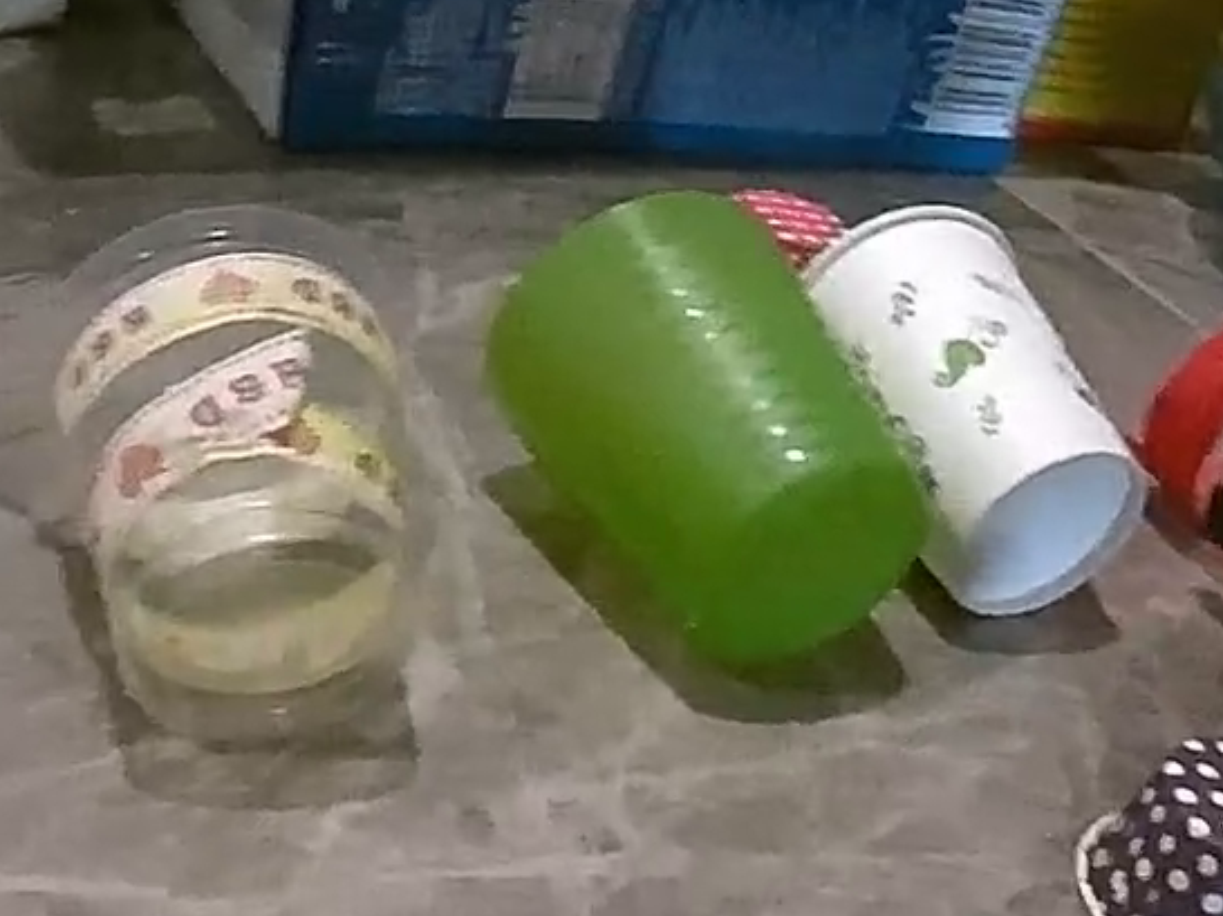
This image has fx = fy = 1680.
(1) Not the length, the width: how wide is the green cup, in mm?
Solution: ~60 mm
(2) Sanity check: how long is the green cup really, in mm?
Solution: ~98 mm
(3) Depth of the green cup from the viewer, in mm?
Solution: ~321 mm
